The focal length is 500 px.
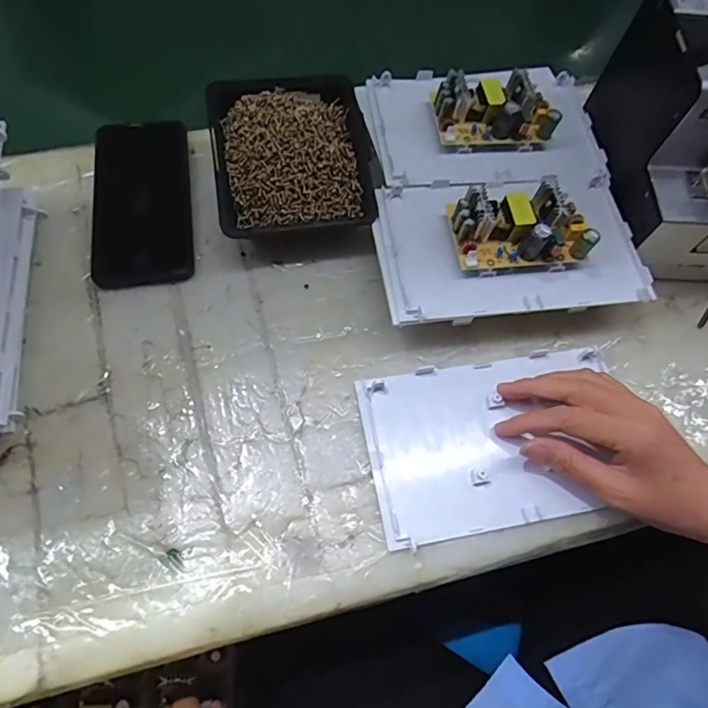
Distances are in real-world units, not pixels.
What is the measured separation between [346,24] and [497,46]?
33.0cm

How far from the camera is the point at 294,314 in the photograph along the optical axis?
1.313 ft

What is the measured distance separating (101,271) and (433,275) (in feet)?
0.843

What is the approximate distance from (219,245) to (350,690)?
0.422m

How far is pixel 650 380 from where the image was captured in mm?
399

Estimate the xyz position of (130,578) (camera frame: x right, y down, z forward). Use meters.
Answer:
(-0.138, 0.138, 0.311)

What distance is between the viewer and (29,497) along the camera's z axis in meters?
0.327

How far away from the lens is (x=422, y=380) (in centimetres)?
38.0

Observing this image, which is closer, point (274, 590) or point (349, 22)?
point (274, 590)

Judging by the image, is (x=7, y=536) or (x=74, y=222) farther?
(x=74, y=222)

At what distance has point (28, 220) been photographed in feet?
1.288

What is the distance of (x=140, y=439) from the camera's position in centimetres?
34.9

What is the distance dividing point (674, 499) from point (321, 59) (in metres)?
1.173

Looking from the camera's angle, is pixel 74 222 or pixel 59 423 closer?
pixel 59 423

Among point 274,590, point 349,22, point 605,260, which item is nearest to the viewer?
point 274,590

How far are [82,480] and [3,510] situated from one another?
4.8 centimetres

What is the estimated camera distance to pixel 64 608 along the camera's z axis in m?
0.301

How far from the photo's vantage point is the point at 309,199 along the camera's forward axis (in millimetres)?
390

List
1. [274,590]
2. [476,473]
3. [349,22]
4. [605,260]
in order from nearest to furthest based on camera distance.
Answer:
[274,590] < [476,473] < [605,260] < [349,22]

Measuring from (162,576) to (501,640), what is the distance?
0.402m

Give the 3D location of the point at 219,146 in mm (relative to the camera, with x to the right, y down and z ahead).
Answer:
(-105, -162, 393)

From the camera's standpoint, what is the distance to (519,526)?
340 mm

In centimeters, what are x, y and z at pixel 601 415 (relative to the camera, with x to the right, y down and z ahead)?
(16.0, 4.0, 32.5)
